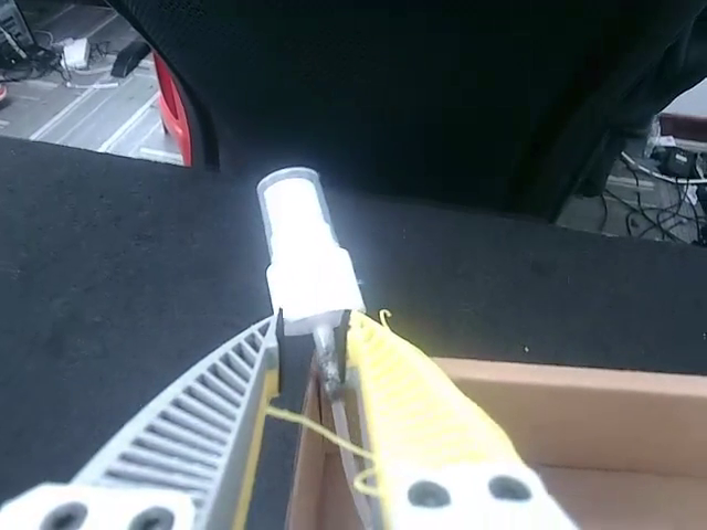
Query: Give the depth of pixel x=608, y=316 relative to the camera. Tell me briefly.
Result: I'd estimate 20.4 centimetres.
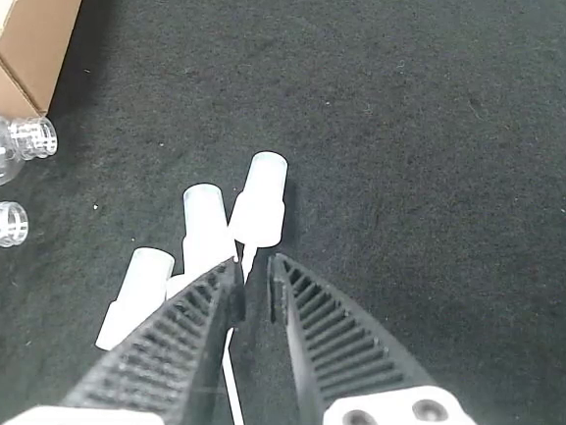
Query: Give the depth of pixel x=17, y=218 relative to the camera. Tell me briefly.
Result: I'd estimate 19.5 centimetres.
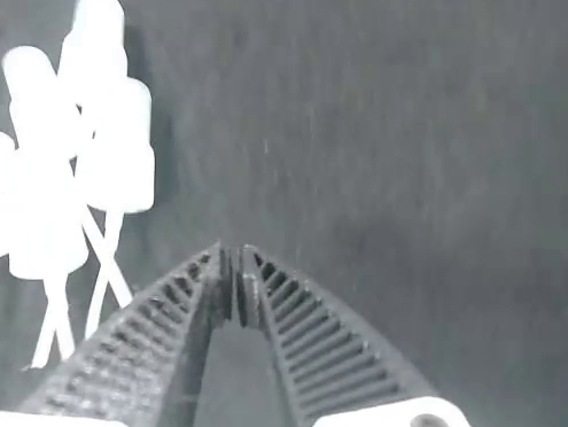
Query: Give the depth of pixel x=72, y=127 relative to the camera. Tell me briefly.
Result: I'd estimate 18.4 centimetres.
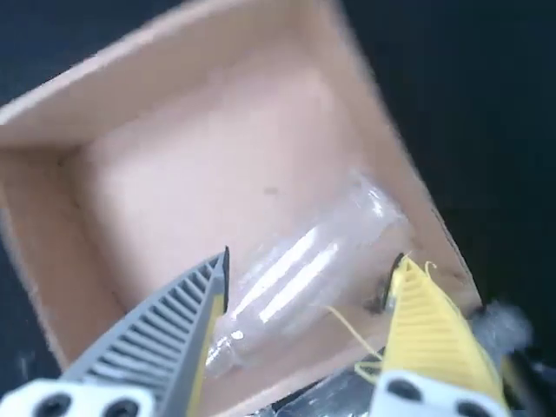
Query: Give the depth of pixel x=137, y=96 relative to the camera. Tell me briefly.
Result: I'd estimate 21.8 centimetres.
